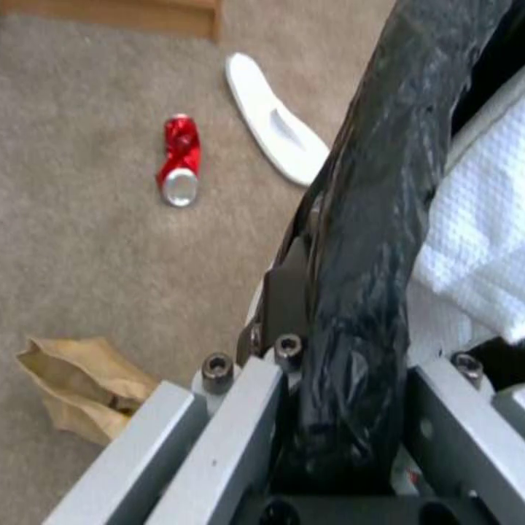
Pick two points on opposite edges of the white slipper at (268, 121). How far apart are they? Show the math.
Actual size ≈ 7.3 cm
Endpoints: (253, 134), (285, 107)
Apparent size = sqrt((285 - 253)^2 + (134 - 107)^2) = 42 px
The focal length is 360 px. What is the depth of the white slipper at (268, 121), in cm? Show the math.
Distance = focal length * actual size / apparent size = 360 * 7.3 / 42 = 62.6 cm
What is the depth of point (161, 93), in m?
0.65
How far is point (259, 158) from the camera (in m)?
0.65
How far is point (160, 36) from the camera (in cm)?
70.6
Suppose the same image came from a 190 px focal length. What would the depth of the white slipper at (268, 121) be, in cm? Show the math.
Distance = focal length * actual size / apparent size = 190 * 7.3 / 42 = 33.0 cm
